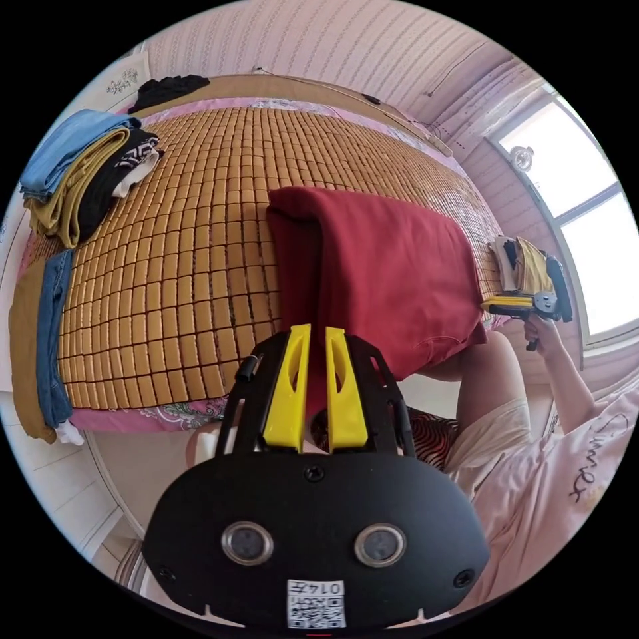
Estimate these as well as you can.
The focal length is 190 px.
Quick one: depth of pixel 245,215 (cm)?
Depth: 25.1 cm.
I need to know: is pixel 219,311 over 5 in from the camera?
Yes.
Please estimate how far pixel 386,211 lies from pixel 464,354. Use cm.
~48.2 cm
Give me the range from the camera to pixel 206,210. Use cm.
The depth is 23.2 cm.
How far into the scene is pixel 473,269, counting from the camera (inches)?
13.3 in, roughly.
